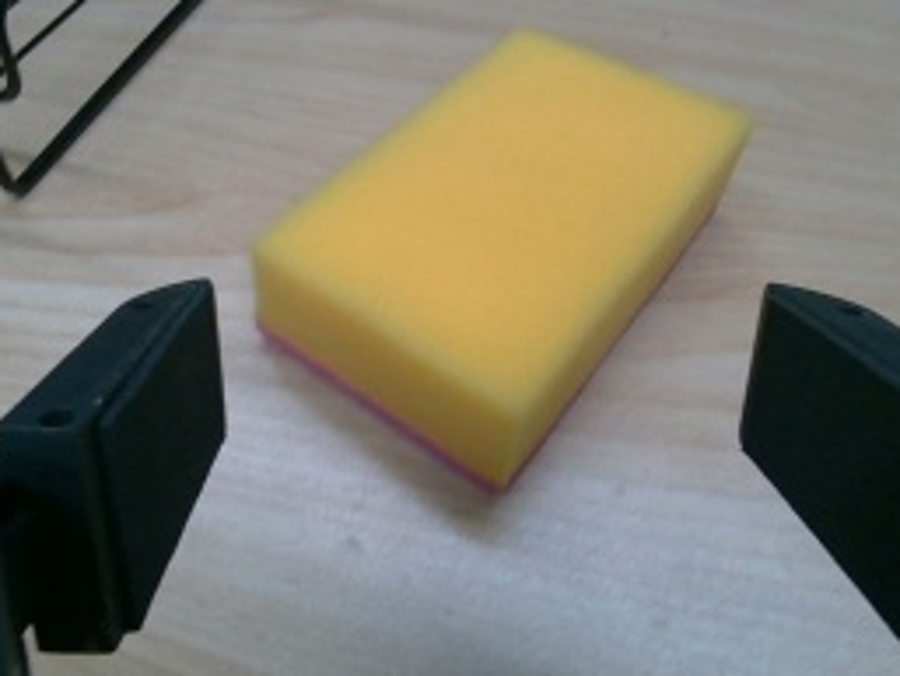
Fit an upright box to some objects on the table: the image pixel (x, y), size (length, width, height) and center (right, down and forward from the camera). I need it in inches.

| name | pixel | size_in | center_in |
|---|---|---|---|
| yellow sponge | [474, 267] | [4.2, 2.7, 1.3] | [0.6, -0.9, 7.1] |

